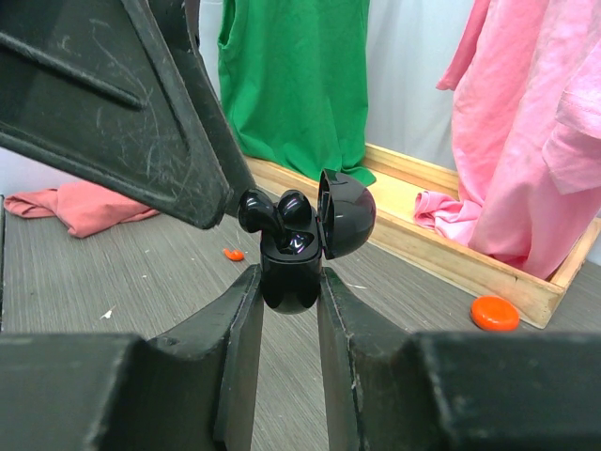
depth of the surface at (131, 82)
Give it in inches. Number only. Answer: 3.7
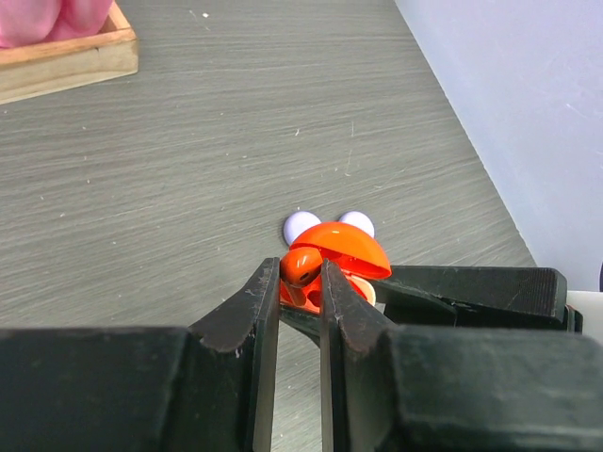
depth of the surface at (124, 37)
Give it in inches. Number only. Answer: 15.1
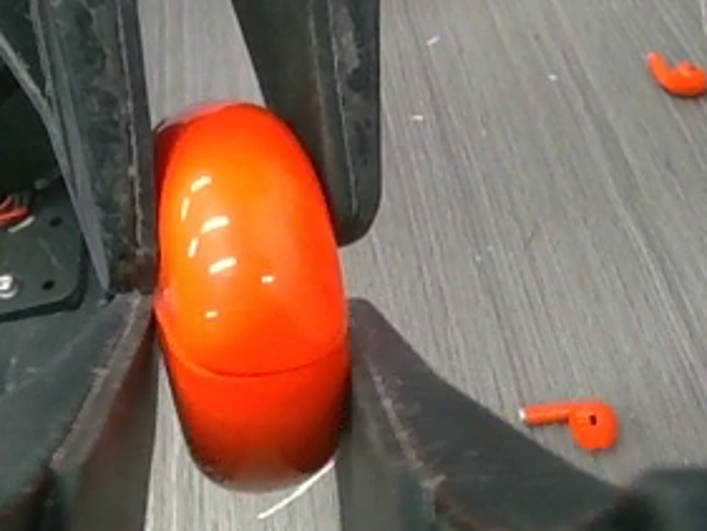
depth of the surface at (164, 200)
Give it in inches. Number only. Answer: 4.4
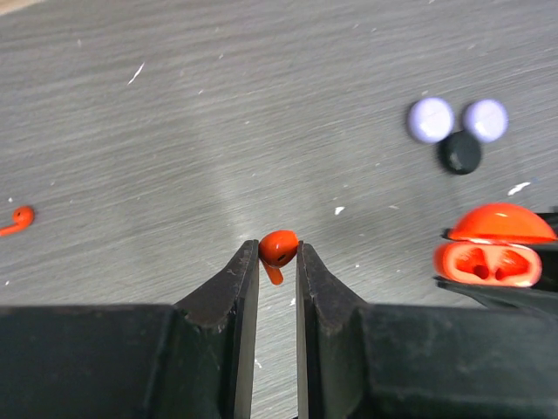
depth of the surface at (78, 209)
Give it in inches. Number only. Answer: 12.2
